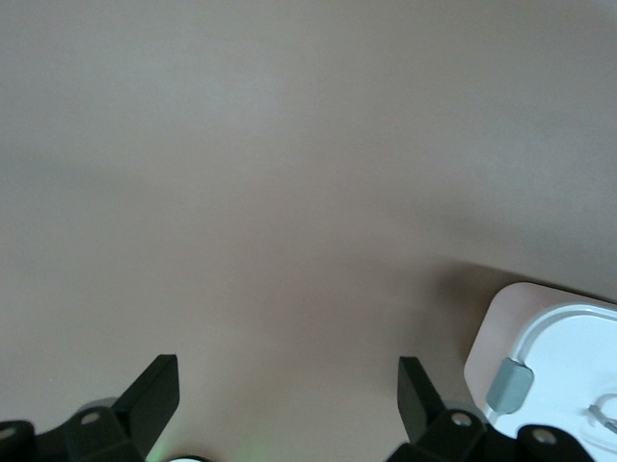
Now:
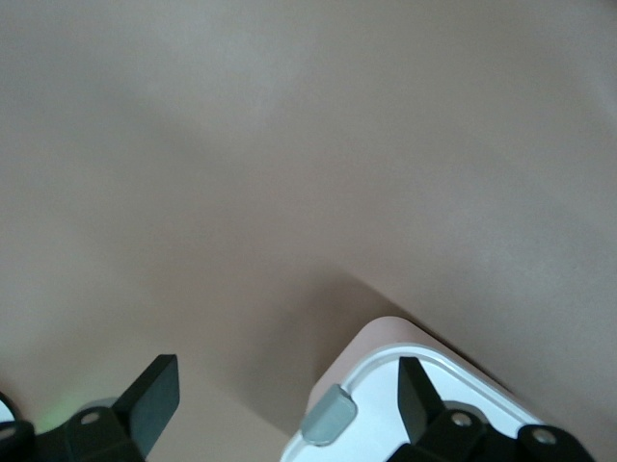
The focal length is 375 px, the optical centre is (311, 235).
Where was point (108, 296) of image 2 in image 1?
[263, 352]
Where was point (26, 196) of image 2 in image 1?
[170, 295]
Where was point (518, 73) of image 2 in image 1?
[557, 36]
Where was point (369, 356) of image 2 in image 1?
[528, 327]
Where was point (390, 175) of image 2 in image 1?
[471, 166]
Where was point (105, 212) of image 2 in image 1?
[238, 284]
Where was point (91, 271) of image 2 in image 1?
[242, 337]
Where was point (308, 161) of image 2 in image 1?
[396, 180]
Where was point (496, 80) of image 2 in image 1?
[538, 50]
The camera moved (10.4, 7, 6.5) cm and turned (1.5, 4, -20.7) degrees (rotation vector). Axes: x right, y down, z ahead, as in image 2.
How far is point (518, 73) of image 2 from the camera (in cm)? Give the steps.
Same point in image 1: (557, 36)
Lens distortion: small
Without the rotation = (557, 36) rotated by (-1.5, -4, 20.7) degrees = (568, 146)
Disparity in y = 146 - 73 = 73 px
Pixels from centre = 146 - 235 = -89 px
Depth = (focal length * move down - pixels from centre * move ahead) / disparity = (375 * 7 - (-89) * 6.5) / 73 = (2625 - (-578.5)) / 73 = 3203.5 / 73 = 43.9 cm
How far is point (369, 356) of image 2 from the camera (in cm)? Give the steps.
Same point in image 1: (528, 327)
Lens distortion: small
Without the rotation = (528, 327) rotated by (-1.5, -4, 20.7) degrees = (450, 399)
Disparity in x = 450 - 369 = 81 px
Pixels from centre = 450 - 311 = 139 px
Depth = (focal length * move right - pixels from centre * move ahead) / disparity = (375 * 10.4 - 139 * 6.5) / 81 = (3900 - 903.5) / 81 = 2996.5 / 81 = 37.0 cm
